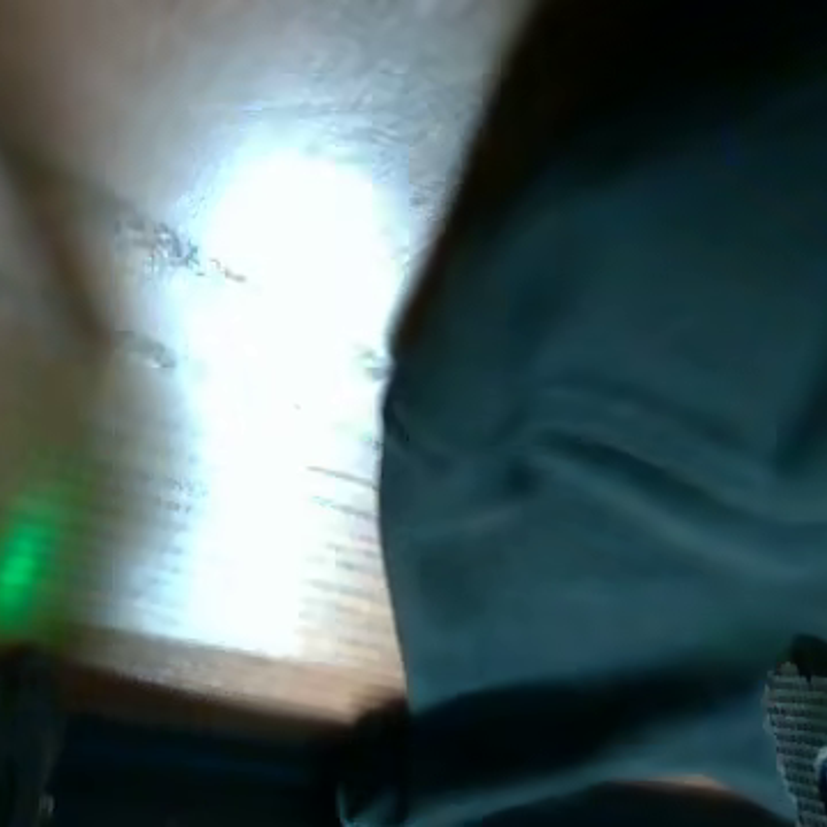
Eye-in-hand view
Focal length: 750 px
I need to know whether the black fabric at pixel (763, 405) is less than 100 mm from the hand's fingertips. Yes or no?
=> yes
